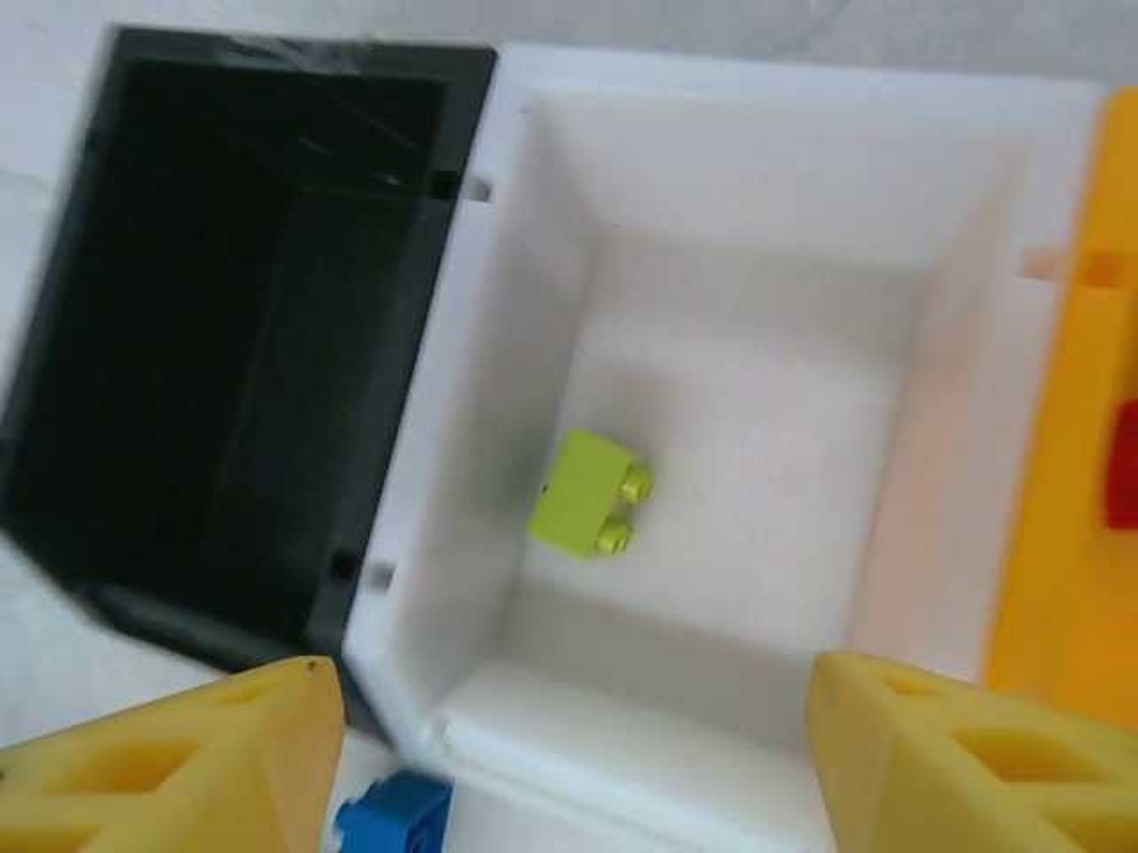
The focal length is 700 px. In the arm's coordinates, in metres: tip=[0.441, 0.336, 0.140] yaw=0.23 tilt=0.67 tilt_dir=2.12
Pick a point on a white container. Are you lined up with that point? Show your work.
White container: at (765, 320)
Spot straight below the gripper: (669, 613)
Error right in the image ~ 0.032 m
Error up in the image ~ 0.085 m
Image right, in the arm's axes = (cos(yaw), sin(yaw)) = (cos(0.23), sin(0.23)) = (0.974, 0.228)
Image up, in the arm's axes = (-sin(yaw), cos(yaw)) = (-0.228, 0.974)
Move = error right * image right + error up * image up = 0.032 * (0.974, 0.228) + 0.085 * (-0.228, 0.974) = (0.012, 0.090) m
Goal = tip + move = (0.441, 0.336) + (0.012, 0.090) = (0.453, 0.426) m
Distance to move = sqrt(0.012**2 + 0.090**2) = 0.091 m
Lined up (within 0.02 m)? 0.091 >= 0.02, so no
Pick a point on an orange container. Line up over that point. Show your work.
Orange container: at (1089, 445)
Spot straight below the gripper: (669, 613)
Error right in the image ~ 0.080 m
Error up in the image ~ 0.035 m
Image right, in the arm's axes = (cos(yaw), sin(yaw)) = (cos(0.23), sin(0.23)) = (0.974, 0.228)
Image up, in the arm's axes = (-sin(yaw), cos(yaw)) = (-0.228, 0.974)
Move = error right * image right + error up * image up = 0.080 * (0.974, 0.228) + 0.035 * (-0.228, 0.974) = (0.070, 0.052) m
Goal = tip + move = (0.441, 0.336) + (0.070, 0.052) = (0.511, 0.388) m
Distance to move = sqrt(0.070**2 + 0.052**2) = 0.087 m
Lined up before moving (within 0.02 m)? 0.087 >= 0.02, so no
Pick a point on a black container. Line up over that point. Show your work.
Black container: at (232, 320)
Spot straight below the gripper: (669, 613)
Error right in the image ~ -0.144 m
Error up in the image ~ 0.097 m
Image right, in the arm's axes = (cos(yaw), sin(yaw)) = (cos(0.23), sin(0.23)) = (0.974, 0.228)
Image up, in the arm's axes = (-sin(yaw), cos(yaw)) = (-0.228, 0.974)
Move = error right * image right + error up * image up = -0.144 * (0.974, 0.228) + 0.097 * (-0.228, 0.974) = (-0.162, 0.062) m
Goal = tip + move = (0.441, 0.336) + (-0.162, 0.062) = (0.279, 0.398) m
Distance to move = sqrt((-0.162)**2 + 0.062**2) = 0.173 m
Lined up before moving (within 0.02 m)? 0.173 >= 0.02, so no
